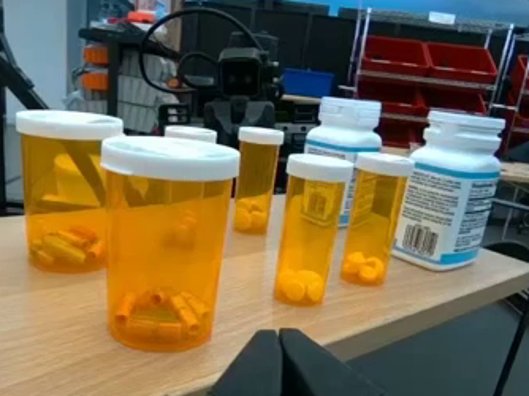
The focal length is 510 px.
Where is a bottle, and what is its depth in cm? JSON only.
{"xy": [456, 165], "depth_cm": 26.4}
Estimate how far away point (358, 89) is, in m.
4.200
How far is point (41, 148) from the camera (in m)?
0.210
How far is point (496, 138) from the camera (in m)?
0.265
